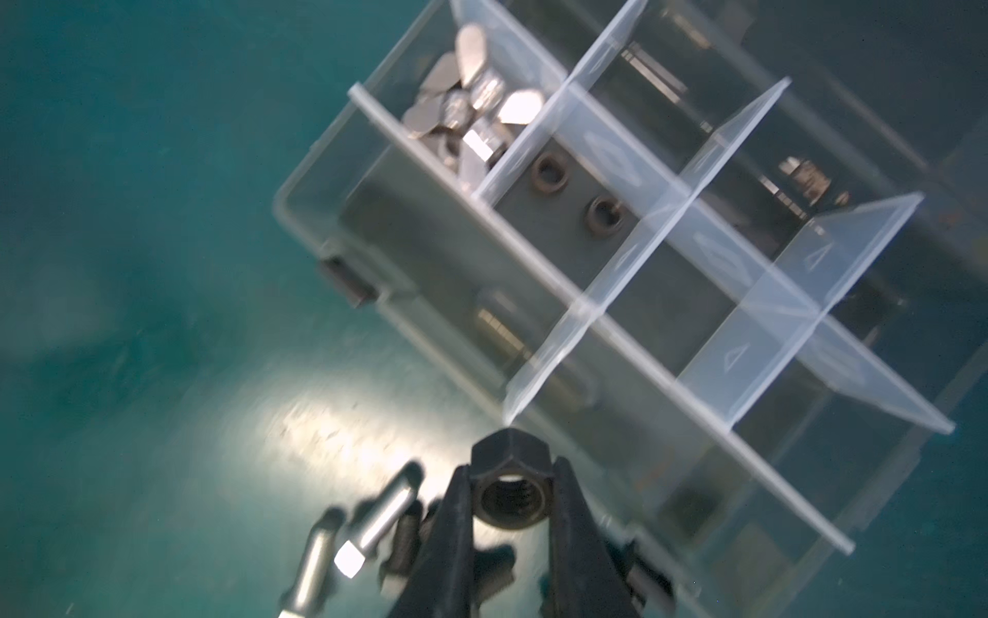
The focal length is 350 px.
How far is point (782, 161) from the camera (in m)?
0.200
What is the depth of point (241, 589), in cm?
21.3
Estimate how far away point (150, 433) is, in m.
0.213
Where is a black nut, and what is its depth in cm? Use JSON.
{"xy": [509, 458], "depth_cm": 8.1}
